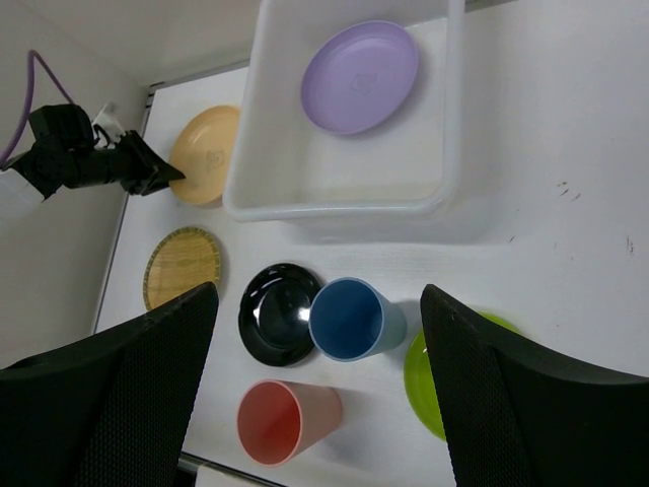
Using clock directions with 12 straight ahead, is the bin near (446, 122) nearer 3 o'clock or 9 o'clock for someone in front of the camera facing it?
9 o'clock

In image coordinates where y increases downward, which object has the smaller y value: the blue cup near (345, 320) or the pink cup near (275, 420)?
the blue cup

